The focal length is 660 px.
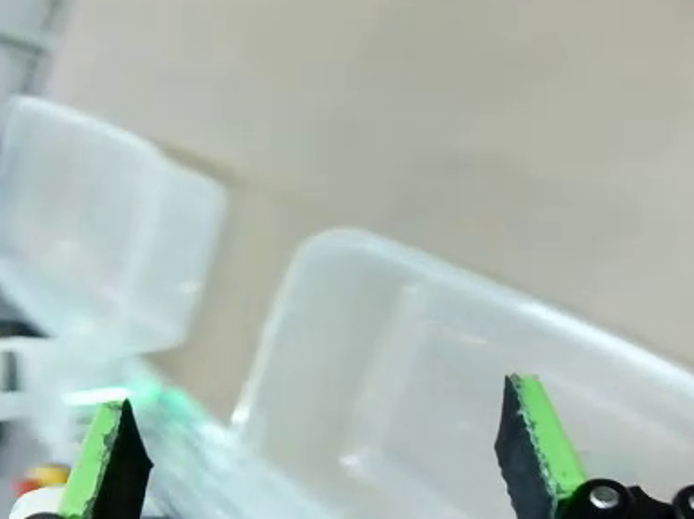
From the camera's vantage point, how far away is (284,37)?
1.927 feet

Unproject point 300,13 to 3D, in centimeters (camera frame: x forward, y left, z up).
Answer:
(57.9, 4.1, 22.7)

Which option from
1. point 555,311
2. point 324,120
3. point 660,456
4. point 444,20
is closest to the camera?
point 660,456

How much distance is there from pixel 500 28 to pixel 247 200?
10.56 inches

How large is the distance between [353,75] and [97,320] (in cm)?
40.5

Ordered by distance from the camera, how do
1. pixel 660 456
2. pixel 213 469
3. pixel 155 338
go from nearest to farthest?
pixel 660 456 < pixel 155 338 < pixel 213 469

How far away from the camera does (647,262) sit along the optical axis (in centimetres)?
38.4

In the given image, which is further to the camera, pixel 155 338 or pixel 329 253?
pixel 155 338

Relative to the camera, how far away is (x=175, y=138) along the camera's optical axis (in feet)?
2.171

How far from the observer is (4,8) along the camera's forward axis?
2.442 metres

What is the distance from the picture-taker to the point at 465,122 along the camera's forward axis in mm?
470

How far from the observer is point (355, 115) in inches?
20.84

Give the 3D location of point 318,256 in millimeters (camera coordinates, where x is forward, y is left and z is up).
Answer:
(414, 18, 2)

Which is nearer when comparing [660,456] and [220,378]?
[660,456]

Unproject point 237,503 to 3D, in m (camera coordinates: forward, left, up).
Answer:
(0.749, 0.129, -0.294)

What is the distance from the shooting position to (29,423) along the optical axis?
2.648 ft

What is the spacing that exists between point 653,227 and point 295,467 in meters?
0.335

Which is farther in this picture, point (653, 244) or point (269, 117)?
point (269, 117)

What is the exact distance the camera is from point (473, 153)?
18.26 inches

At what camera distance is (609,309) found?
0.396 metres

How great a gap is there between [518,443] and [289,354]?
325mm

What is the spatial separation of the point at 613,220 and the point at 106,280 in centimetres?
54.2

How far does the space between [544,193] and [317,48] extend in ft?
0.822
